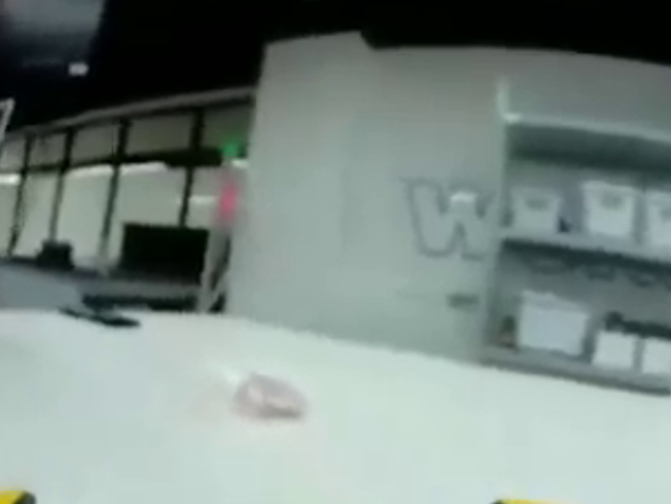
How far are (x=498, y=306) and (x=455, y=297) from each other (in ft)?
0.92

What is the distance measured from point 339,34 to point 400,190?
1270mm

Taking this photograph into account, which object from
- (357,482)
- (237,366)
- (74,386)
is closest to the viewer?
(357,482)

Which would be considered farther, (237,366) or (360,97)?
(360,97)

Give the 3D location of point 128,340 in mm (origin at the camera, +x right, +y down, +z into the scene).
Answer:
(-334, 142, 704)

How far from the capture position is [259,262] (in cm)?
313.2

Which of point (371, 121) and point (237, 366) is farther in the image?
point (371, 121)

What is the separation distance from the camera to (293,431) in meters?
0.42

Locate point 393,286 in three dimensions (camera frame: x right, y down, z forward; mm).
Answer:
(364, 211, 2929)

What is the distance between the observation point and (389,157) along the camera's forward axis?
10.031 ft

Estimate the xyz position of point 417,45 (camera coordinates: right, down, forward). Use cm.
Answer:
(62.5, -145.1, 309.4)

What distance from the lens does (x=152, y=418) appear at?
378 millimetres

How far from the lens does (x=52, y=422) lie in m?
0.31

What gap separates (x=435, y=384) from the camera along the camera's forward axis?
2.549ft

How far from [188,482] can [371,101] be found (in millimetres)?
3092

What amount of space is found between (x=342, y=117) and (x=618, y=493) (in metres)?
3.02

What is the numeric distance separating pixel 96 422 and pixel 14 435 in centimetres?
8.0

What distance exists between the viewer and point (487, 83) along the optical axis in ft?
9.62

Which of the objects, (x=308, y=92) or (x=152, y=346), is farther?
(x=308, y=92)

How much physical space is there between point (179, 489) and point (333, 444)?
6.93 inches

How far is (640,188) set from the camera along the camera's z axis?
2398 millimetres

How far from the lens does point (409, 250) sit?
9.656 feet

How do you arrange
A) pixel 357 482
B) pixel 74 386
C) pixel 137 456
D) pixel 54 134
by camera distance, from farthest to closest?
pixel 54 134 > pixel 74 386 > pixel 357 482 > pixel 137 456
